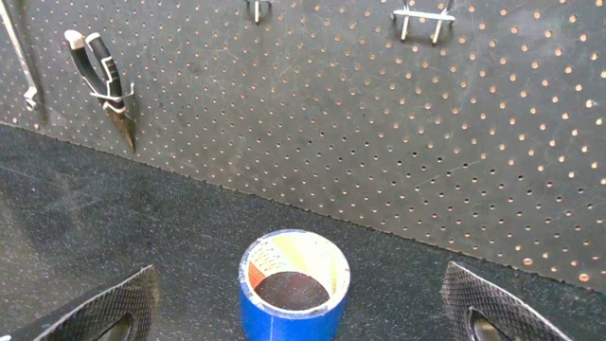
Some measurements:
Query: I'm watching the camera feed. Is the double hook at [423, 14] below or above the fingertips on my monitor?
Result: In the picture, the double hook at [423, 14] is above the fingertips.
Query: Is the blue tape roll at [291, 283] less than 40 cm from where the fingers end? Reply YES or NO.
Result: YES
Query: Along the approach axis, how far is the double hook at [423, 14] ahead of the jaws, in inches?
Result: 9.8 in.
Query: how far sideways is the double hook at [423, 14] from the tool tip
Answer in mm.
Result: Roughly 108 mm to the right.
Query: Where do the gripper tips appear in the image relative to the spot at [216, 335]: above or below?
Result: In the image, the gripper tips are above the spot at [216, 335].
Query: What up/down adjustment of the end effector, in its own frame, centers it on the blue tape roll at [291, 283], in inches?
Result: Shift 6.3 in down.
